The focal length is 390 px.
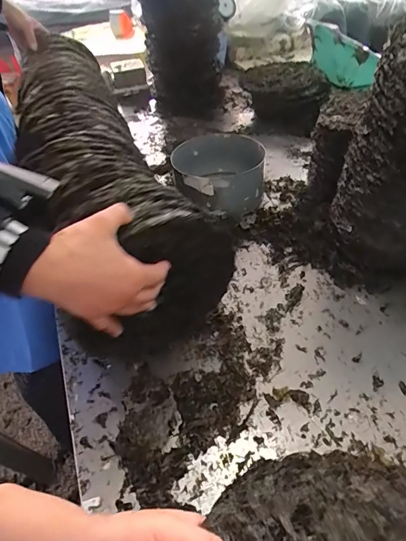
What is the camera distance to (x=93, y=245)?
0.34 m

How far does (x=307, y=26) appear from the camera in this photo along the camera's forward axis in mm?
1218

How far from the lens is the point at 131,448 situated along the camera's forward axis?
0.45 m

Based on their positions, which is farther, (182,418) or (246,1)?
(246,1)

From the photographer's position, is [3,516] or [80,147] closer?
[3,516]

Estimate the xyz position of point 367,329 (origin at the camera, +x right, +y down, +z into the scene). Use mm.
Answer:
(234, 83, 558)

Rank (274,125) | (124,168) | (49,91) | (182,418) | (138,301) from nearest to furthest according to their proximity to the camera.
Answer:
(138,301) < (182,418) < (124,168) < (49,91) < (274,125)

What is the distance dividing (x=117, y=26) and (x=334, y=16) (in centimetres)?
92.7

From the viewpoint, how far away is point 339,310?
0.58 metres

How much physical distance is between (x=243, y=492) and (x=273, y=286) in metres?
0.39

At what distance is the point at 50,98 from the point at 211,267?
488 mm

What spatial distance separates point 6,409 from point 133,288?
1188 millimetres

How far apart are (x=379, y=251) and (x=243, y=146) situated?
0.43 meters

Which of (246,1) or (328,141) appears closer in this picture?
(328,141)

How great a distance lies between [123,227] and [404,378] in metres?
0.39

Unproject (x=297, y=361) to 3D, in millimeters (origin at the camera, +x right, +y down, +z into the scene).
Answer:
(127, 122, 526)

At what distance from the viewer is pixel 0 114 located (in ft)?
1.95

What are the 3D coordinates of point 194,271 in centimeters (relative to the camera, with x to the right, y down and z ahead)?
(-1.0, 0.1, 48.4)

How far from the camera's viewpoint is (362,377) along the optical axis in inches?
19.81

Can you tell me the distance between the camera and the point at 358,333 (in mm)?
554

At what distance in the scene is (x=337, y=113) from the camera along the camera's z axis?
2.480 feet

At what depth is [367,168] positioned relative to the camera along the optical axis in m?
0.55

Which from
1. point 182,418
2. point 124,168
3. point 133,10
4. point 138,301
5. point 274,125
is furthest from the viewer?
point 133,10
